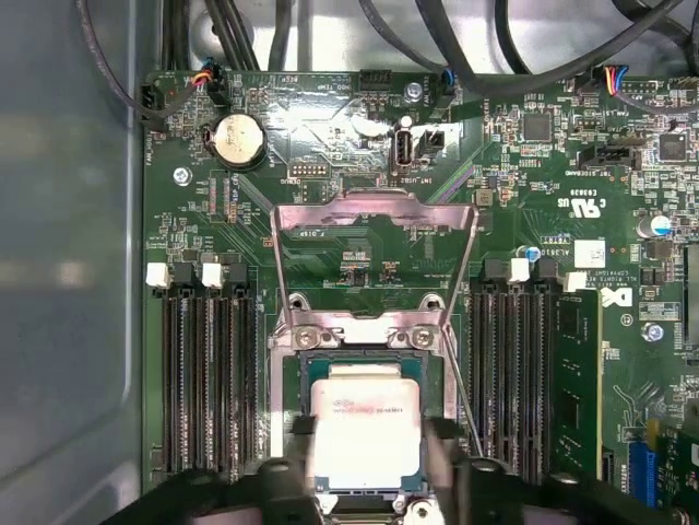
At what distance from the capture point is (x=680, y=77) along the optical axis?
18.1 cm

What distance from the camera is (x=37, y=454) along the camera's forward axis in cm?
11.9

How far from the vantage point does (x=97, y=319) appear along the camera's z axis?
0.486ft

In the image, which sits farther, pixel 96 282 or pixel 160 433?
pixel 160 433

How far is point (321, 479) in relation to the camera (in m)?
0.170

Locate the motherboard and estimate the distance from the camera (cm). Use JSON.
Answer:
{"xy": [524, 176], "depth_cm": 18.0}

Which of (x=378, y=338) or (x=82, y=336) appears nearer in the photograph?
(x=82, y=336)

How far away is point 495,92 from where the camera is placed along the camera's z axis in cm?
16.8

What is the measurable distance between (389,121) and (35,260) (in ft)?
0.438

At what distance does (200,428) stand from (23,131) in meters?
0.121

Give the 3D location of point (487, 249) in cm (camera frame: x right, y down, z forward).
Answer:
(5.8, -0.8, 17.9)

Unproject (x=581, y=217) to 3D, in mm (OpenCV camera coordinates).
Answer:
(98, -22, 180)

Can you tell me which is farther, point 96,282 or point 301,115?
point 301,115

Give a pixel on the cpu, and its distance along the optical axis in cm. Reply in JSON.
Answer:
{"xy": [366, 420], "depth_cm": 16.8}

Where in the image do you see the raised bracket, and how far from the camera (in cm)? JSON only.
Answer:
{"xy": [377, 209], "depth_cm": 17.8}

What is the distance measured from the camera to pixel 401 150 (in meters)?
0.169

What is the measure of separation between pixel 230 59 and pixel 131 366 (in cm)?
13.6

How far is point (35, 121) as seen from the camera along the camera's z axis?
0.382 feet

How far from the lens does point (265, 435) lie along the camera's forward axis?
176 mm

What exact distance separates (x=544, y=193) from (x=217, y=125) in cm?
13.6
